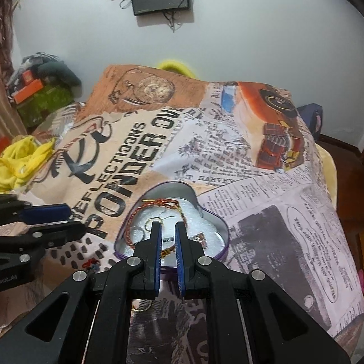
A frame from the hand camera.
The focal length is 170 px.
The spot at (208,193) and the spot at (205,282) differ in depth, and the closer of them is the spot at (205,282).
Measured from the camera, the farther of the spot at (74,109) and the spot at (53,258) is the spot at (74,109).
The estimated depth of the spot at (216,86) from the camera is 621 mm.
